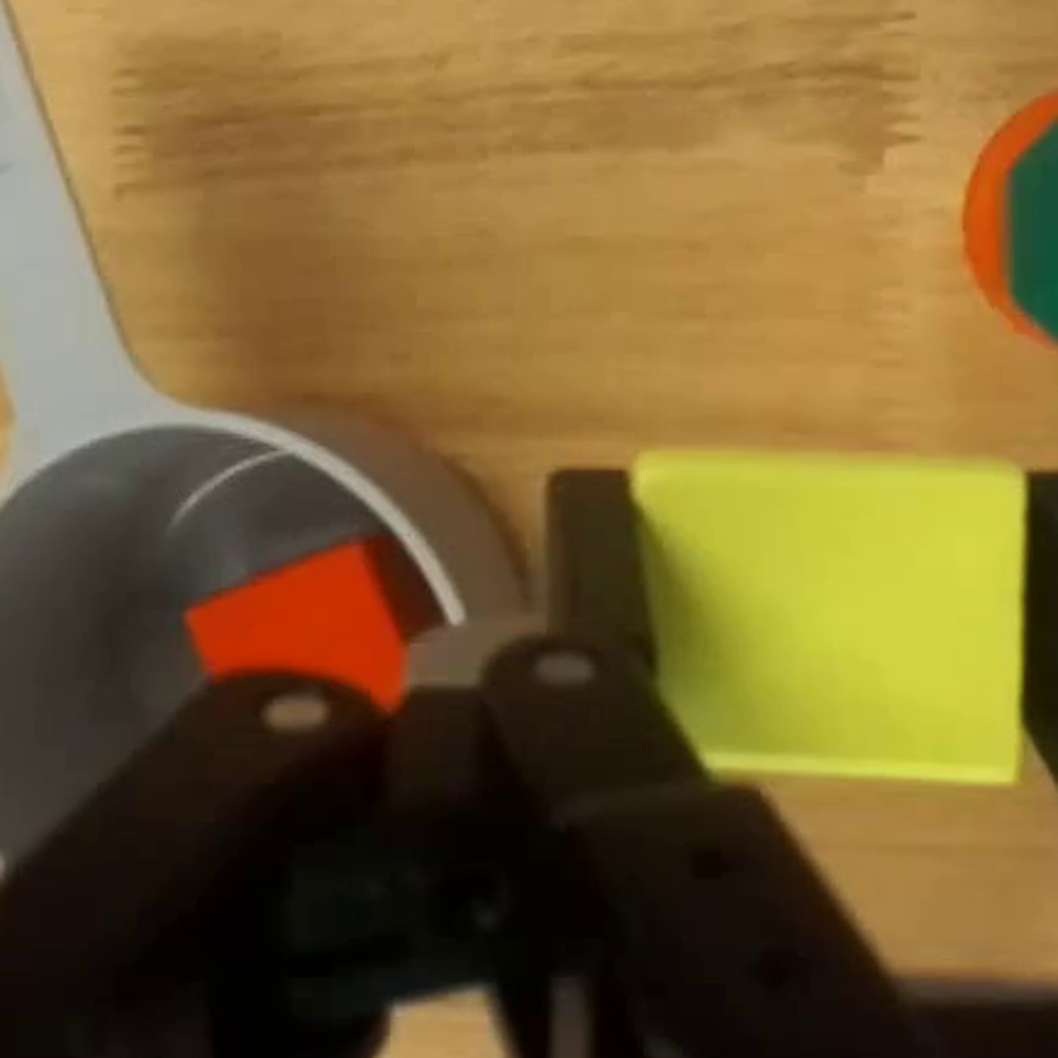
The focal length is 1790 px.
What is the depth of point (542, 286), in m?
0.30
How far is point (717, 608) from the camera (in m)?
0.16
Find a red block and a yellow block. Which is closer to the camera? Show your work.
Red block: at (330, 613), depth ≈ 27.5 cm
Yellow block: at (830, 559), depth ≈ 15.6 cm
Comparison: 15.6 < 27.5
Answer: yellow block
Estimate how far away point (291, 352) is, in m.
0.31
